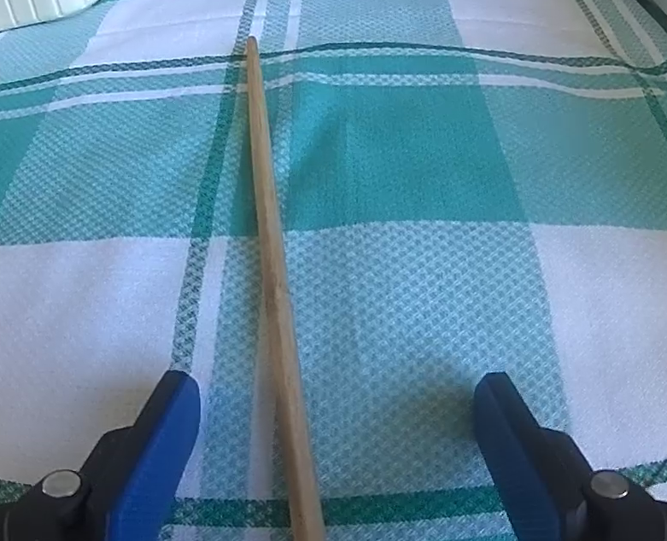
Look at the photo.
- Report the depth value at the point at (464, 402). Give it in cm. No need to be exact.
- Roughly 12 centimetres from the viewpoint.
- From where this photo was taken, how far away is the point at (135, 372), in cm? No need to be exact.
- Maybe 13 centimetres.
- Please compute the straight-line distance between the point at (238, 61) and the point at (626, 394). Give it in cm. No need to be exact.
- Approximately 19 centimetres.
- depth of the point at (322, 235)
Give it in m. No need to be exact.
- I'd say 0.15 metres.
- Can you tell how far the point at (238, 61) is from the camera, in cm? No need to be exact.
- Close to 20 centimetres.
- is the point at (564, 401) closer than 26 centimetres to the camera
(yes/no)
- Yes.
